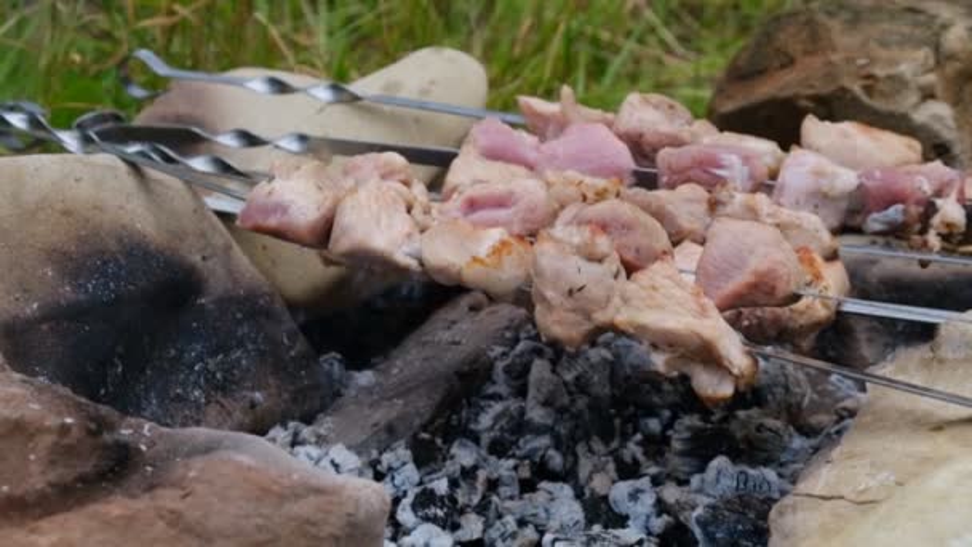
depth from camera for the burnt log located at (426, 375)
43.0 inches.

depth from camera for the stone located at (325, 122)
49.6 inches.

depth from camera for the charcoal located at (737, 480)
40.3 inches.

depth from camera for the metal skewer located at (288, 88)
47.6 inches.

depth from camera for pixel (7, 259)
38.5 inches.

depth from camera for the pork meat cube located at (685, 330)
36.1 inches.

